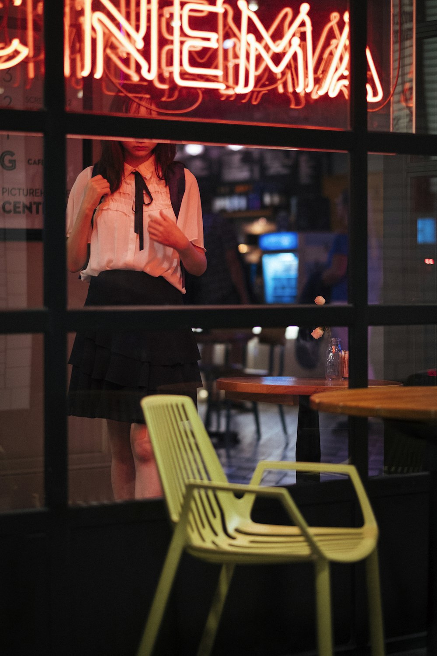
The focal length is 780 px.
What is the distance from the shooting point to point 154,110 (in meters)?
2.23

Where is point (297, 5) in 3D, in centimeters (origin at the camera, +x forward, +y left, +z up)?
(243, -25, 100)

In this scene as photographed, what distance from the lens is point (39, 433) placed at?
86.3 inches

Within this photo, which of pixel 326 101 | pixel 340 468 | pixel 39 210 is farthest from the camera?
pixel 39 210

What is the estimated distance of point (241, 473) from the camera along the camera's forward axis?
9.27 feet

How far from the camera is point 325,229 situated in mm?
7168

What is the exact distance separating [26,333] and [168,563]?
2.29 feet

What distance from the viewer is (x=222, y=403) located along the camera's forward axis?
4.33m

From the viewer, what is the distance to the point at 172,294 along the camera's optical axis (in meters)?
2.61

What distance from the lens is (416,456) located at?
8.32ft

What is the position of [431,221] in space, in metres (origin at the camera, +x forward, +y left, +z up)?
(2.71, -0.74, 0.37)

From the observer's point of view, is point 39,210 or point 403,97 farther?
point 39,210

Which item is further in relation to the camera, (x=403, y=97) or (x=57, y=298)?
(x=403, y=97)

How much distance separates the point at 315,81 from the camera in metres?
2.44

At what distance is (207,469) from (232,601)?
47 centimetres

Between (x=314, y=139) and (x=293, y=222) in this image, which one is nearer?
(x=314, y=139)

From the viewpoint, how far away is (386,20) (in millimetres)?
2514

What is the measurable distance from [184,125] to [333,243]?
55.1 inches

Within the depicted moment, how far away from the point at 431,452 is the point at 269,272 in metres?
5.84

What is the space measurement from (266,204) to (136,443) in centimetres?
720

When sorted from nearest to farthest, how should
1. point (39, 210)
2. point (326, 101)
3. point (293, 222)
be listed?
point (326, 101), point (39, 210), point (293, 222)

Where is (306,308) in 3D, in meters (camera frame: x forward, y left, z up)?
(2.33, -0.26, 0.06)

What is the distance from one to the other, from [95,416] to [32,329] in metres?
0.88
